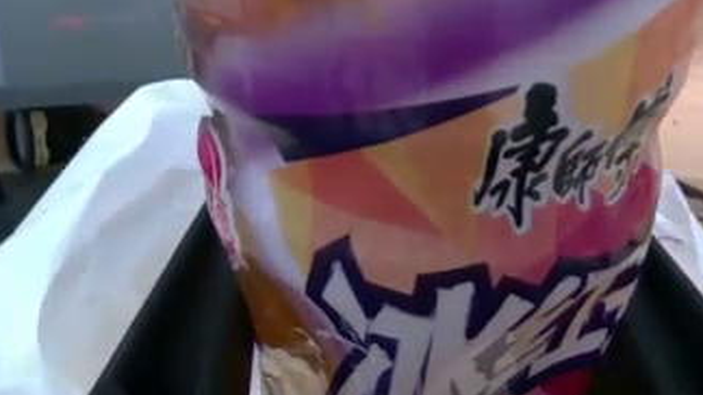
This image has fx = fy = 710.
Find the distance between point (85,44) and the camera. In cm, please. It's 49.9 cm away.
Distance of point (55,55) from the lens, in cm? Around 50.3 cm.
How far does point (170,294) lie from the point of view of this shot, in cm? Its depth is about 9.3 cm.
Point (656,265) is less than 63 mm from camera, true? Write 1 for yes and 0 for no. 0
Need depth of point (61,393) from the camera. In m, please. About 0.234 m from the camera.
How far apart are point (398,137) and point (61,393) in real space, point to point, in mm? My estimate is 210 mm.
